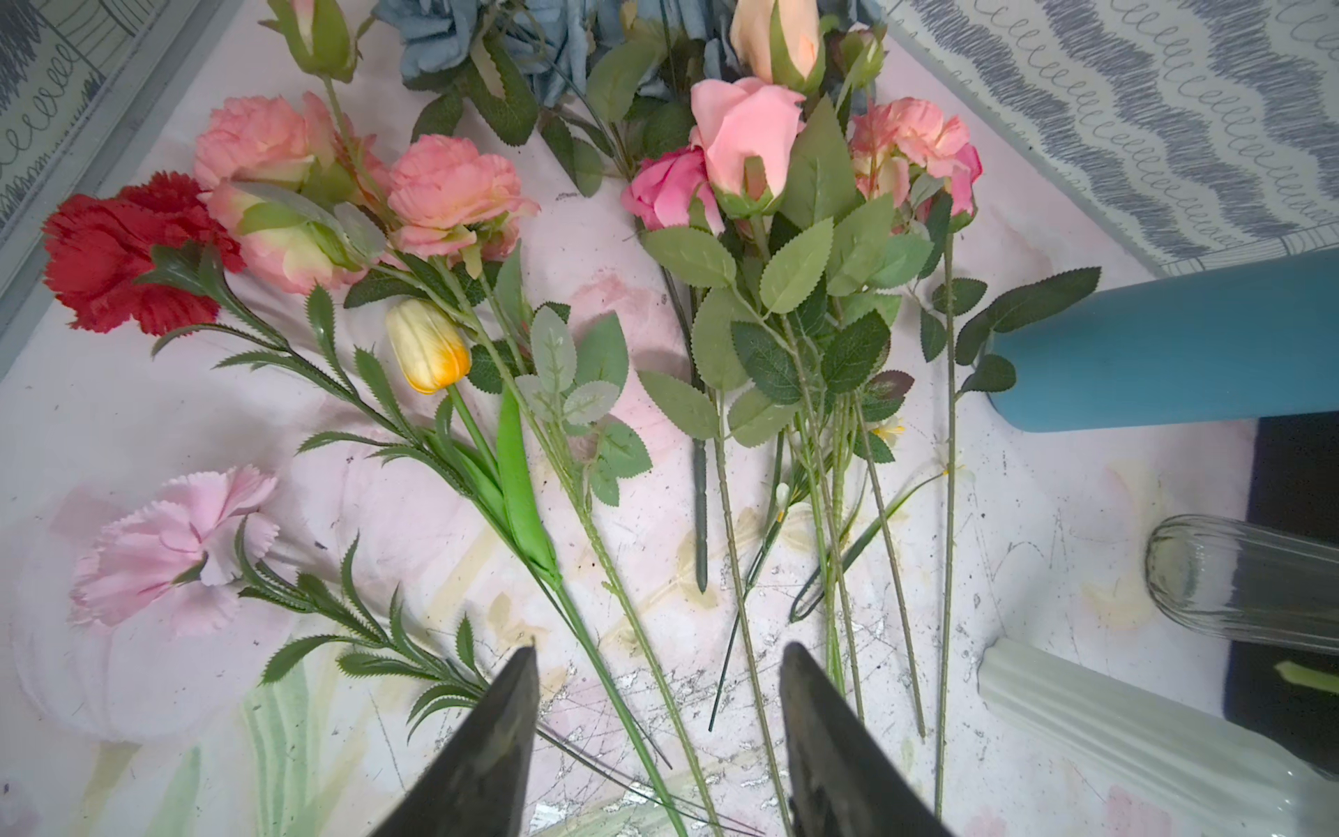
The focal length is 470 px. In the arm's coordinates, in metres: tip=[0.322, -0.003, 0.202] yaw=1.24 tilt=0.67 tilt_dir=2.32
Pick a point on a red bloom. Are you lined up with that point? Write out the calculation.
Red bloom: at (104, 234)
Going straight down, the gripper lands at: (548, 538)
Error right in the image: about -0.167 m
Error up in the image: about 0.116 m
Image right, in the arm's axes = (cos(yaw), sin(yaw)) = (cos(1.24), sin(1.24)) = (0.325, 0.946)
Image up, in the arm's axes = (-sin(yaw), cos(yaw)) = (-0.946, 0.325)
Move = error right * image right + error up * image up = -0.167 * (0.325, 0.946) + 0.116 * (-0.946, 0.325) = (-0.164, -0.120) m
Target = tip + move = (0.322, -0.003) + (-0.164, -0.120) = (0.158, -0.123) m
Length of the move = sqrt((-0.164)^2 + (-0.120)^2) = 0.203 m
Lined up (within 0.02 m)? 0.203 >= 0.02, so no
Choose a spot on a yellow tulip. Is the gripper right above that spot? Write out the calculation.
Yellow tulip: at (425, 338)
Going straight down, the gripper lands at: (548, 538)
Error right in the image: about -0.063 m
Error up in the image: about 0.094 m
Image right, in the arm's axes = (cos(yaw), sin(yaw)) = (cos(1.24), sin(1.24)) = (0.325, 0.946)
Image up, in the arm's axes = (-sin(yaw), cos(yaw)) = (-0.946, 0.325)
Move = error right * image right + error up * image up = -0.063 * (0.325, 0.946) + 0.094 * (-0.946, 0.325) = (-0.109, -0.029) m
Target = tip + move = (0.322, -0.003) + (-0.109, -0.029) = (0.213, -0.032) m
Length of the move = sqrt((-0.109)^2 + (-0.029)^2) = 0.113 m
Lined up (within 0.02 m)? 0.113 >= 0.02, so no
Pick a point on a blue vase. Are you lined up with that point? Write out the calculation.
Blue vase: at (1141, 353)
Going straight down, the gripper lands at: (548, 538)
Error right in the image: about 0.349 m
Error up in the image: about 0.102 m
Image right, in the arm's axes = (cos(yaw), sin(yaw)) = (cos(1.24), sin(1.24)) = (0.325, 0.946)
Image up, in the arm's axes = (-sin(yaw), cos(yaw)) = (-0.946, 0.325)
Move = error right * image right + error up * image up = 0.349 * (0.325, 0.946) + 0.102 * (-0.946, 0.325) = (0.017, 0.363) m
Target = tip + move = (0.322, -0.003) + (0.017, 0.363) = (0.339, 0.360) m
Length of the move = sqrt(0.017^2 + 0.363^2) = 0.363 m
Lined up (within 0.02 m)? 0.363 >= 0.02, so no
